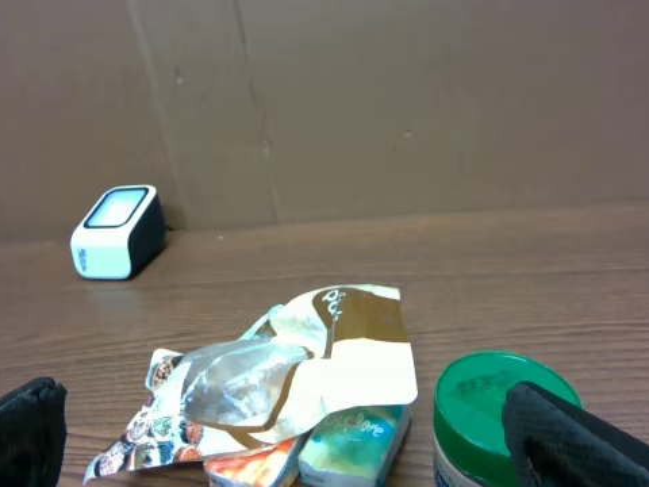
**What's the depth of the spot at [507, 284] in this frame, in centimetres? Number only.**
44.2

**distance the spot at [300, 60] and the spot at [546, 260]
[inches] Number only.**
14.3

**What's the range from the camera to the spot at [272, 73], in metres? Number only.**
0.551

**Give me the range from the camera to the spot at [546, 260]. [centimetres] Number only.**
47.5

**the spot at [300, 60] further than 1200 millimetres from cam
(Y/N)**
N

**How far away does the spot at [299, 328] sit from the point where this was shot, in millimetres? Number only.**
310

